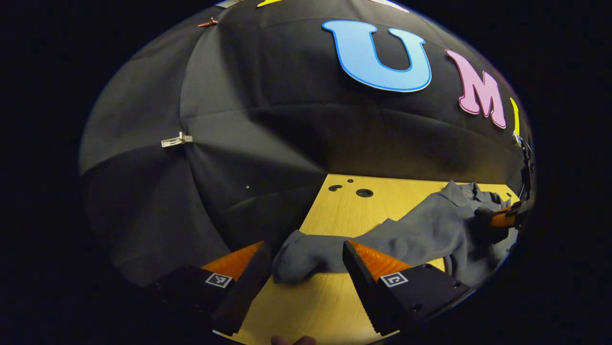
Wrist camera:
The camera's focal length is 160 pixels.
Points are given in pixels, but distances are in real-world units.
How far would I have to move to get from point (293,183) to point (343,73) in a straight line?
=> 436 millimetres
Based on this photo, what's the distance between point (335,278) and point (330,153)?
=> 409 millimetres
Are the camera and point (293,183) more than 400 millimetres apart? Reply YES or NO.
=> YES
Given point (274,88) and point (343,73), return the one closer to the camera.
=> Point (343,73)
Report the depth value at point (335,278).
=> 193 millimetres
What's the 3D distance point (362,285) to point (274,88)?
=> 499 millimetres
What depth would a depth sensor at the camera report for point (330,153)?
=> 495 millimetres
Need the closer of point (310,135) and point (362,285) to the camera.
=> Point (362,285)
